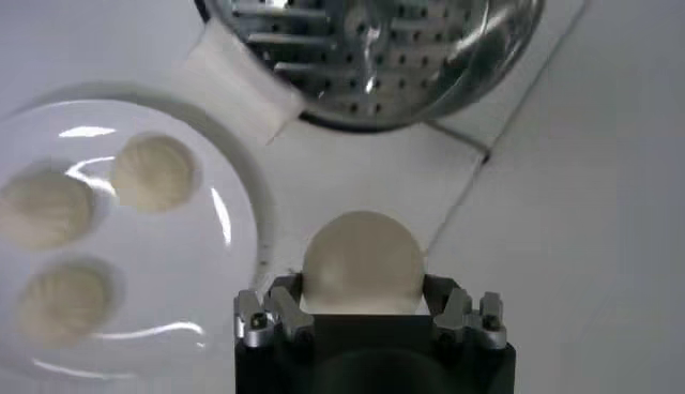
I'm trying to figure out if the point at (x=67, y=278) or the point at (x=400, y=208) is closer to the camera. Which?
the point at (x=67, y=278)

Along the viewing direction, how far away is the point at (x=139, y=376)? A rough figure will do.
around 0.47 m

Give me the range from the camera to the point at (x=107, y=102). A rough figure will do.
around 0.39 m

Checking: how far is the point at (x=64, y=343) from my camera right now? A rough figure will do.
around 0.43 m

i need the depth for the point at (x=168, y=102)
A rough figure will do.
around 0.43 m

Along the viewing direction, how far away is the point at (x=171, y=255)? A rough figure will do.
around 0.45 m

